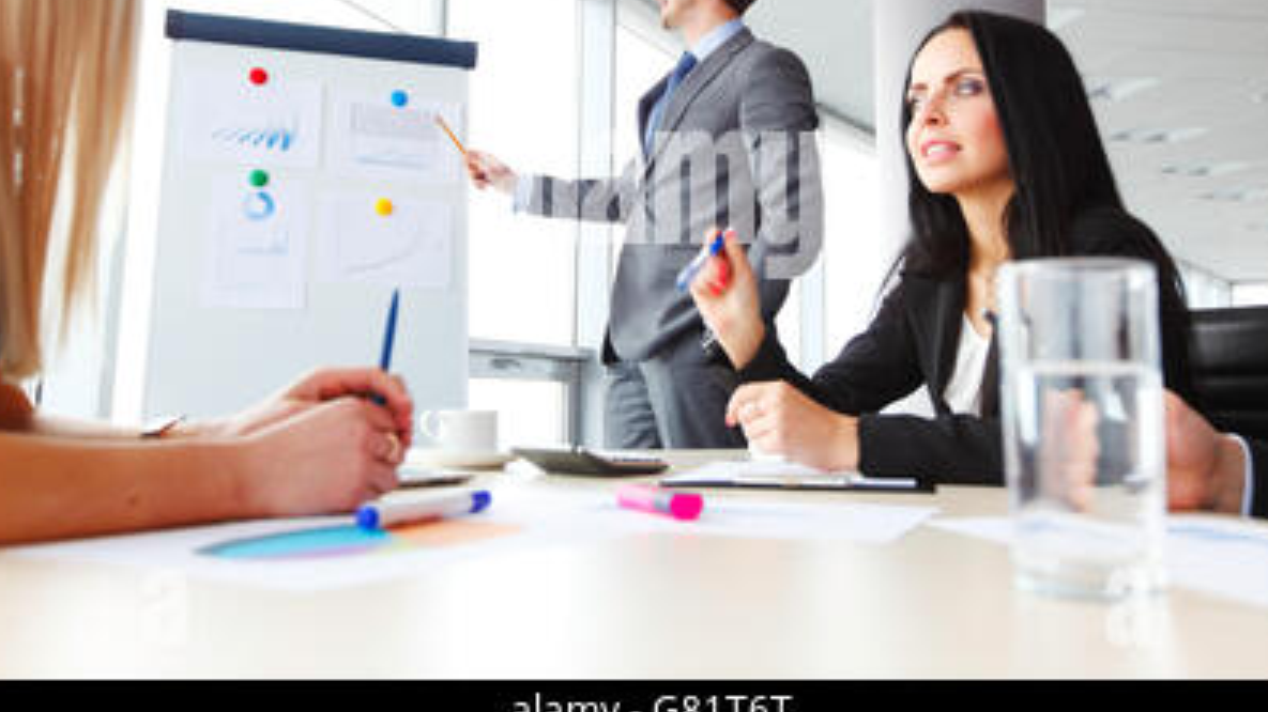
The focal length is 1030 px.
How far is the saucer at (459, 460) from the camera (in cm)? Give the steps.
Edges: (405, 461), (511, 461)
Real size across the line of sight ~ 13.3 cm
Apparent size = 511 - 405 = 106 px
Depth = focal length * real size / apparent size = 1030 * 13.3 / 106 = 129.2 cm
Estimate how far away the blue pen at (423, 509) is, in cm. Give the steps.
Edges: (354, 518), (491, 495)
Real size across the line of sight ~ 10.2 cm
Apparent size = sqrt((491 - 354)**2 + (518 - 495)**2) = 139 px
Depth = focal length * real size / apparent size = 1030 * 10.2 / 139 = 75.6 cm
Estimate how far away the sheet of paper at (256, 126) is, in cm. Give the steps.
Edges: (171, 119), (322, 124)
Real size across the line of sight ~ 31.0 cm
Apparent size = sqrt((322 - 171)**2 + (124 - 119)**2) = 151 px
Depth = focal length * real size / apparent size = 1030 * 31.0 / 151 = 211.5 cm
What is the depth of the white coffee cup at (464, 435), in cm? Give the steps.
Edges: (419, 432), (499, 432)
Real size across the line of sight ~ 10.4 cm
Apparent size = 499 - 419 = 80 px
Depth = focal length * real size / apparent size = 1030 * 10.4 / 80 = 133.9 cm
